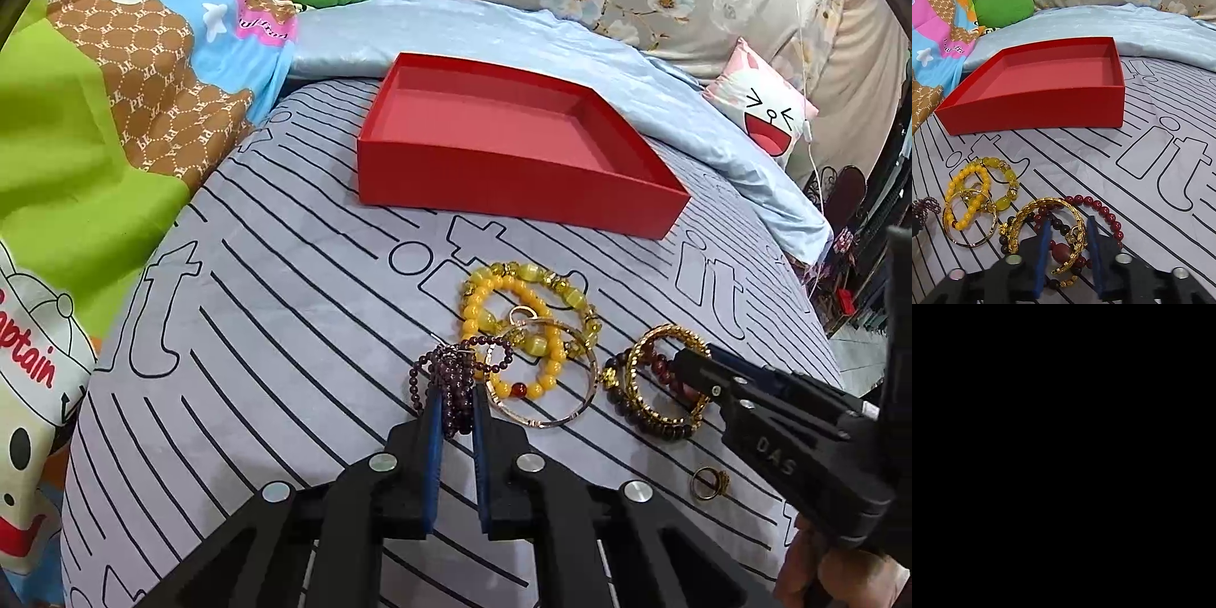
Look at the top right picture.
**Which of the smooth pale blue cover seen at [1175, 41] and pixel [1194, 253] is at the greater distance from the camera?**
The smooth pale blue cover seen at [1175, 41]

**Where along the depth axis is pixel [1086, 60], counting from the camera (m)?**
0.354 m

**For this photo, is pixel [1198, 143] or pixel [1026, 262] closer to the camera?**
Pixel [1026, 262]

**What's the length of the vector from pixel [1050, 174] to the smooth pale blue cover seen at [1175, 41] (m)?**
0.459 m

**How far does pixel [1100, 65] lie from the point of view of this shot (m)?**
0.325 m

